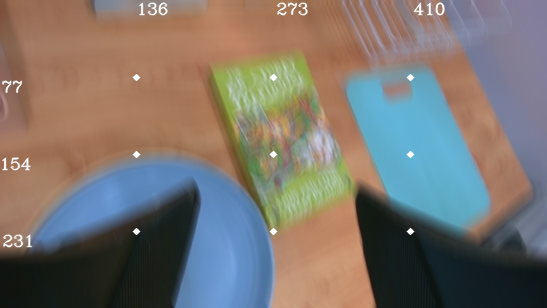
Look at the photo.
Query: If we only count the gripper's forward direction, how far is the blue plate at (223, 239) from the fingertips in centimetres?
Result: 3.5 cm
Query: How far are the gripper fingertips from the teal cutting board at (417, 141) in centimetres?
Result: 41.2 cm
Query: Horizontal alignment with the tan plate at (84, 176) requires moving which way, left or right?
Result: left
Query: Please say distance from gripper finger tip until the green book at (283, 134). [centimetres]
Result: 19.1 cm
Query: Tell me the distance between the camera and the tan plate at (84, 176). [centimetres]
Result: 23.2 cm
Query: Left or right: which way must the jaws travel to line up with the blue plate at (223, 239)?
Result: left
